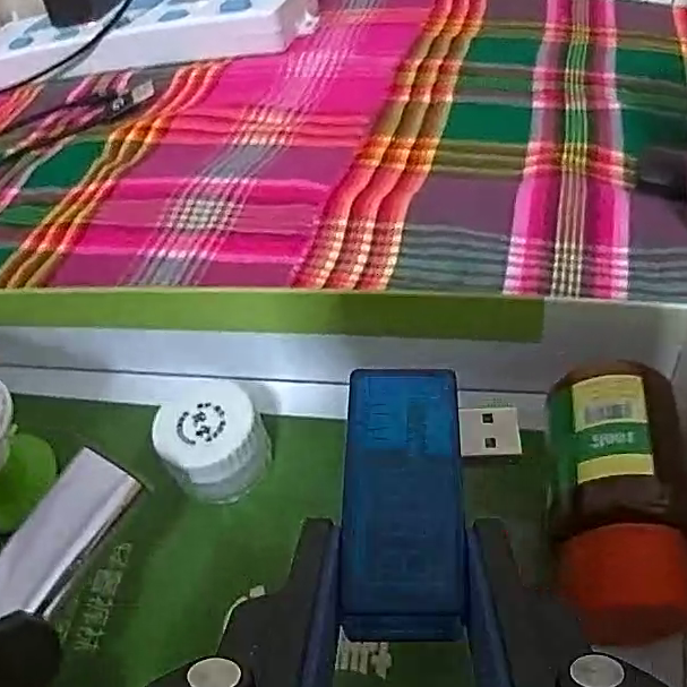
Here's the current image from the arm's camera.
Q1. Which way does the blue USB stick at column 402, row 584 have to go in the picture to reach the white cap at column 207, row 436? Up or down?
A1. up

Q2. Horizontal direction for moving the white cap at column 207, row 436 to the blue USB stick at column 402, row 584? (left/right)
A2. right

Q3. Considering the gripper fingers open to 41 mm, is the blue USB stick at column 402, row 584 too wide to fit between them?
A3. no

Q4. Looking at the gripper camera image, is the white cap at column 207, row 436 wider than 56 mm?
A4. no

